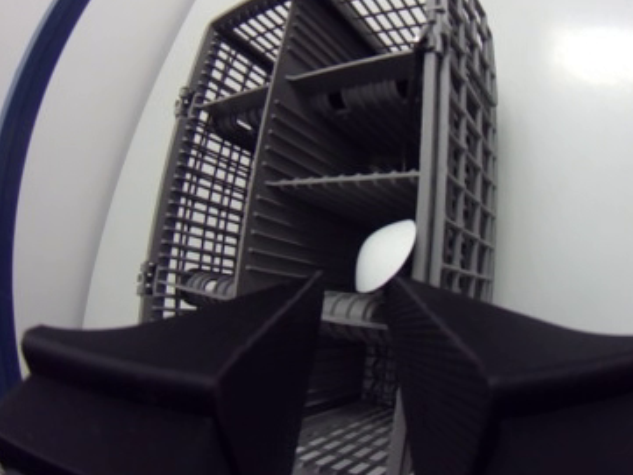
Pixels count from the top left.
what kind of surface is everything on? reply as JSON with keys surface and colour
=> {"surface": "smooth, slightly shiny", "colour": "white"}
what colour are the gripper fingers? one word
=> Black
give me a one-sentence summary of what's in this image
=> Two black gripper fingers reach toward a grey plastic basket with compartments and lattice sides, with a smooth white rounded object, possibly a spoon head, near the fingertips.
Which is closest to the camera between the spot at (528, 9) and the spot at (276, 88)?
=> the spot at (276, 88)
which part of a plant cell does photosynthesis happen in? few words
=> The chloroplast
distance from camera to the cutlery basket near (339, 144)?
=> about 19.9 centimetres
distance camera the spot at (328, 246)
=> about 19.6 centimetres
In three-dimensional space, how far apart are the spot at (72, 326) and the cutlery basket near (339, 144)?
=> about 53.7 centimetres
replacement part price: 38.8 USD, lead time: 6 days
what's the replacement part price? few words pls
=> 38.8 USD
